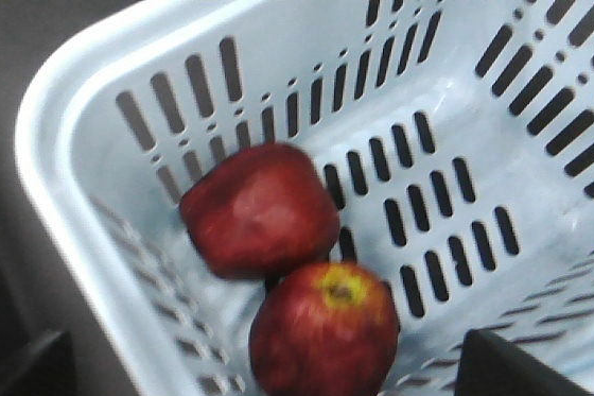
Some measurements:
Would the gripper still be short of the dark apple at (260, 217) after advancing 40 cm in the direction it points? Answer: no
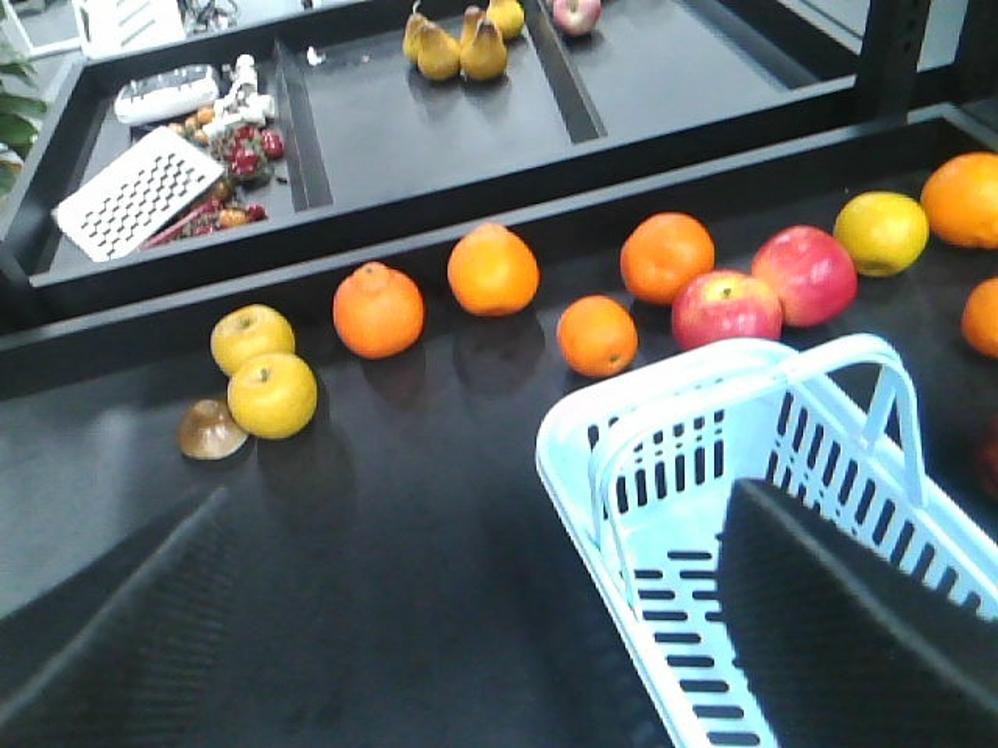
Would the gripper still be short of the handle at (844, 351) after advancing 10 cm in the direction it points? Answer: yes
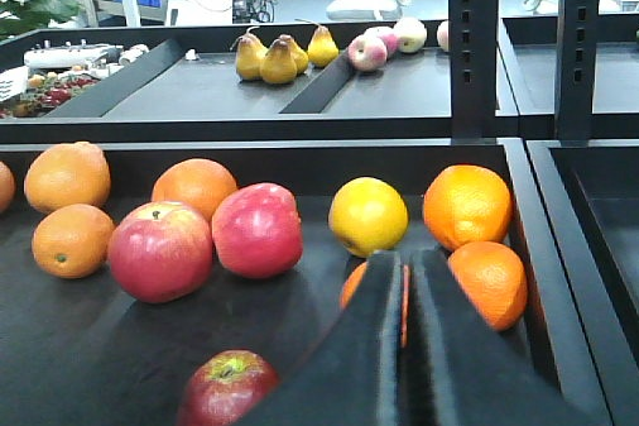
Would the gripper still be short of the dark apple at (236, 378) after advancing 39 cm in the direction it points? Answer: no
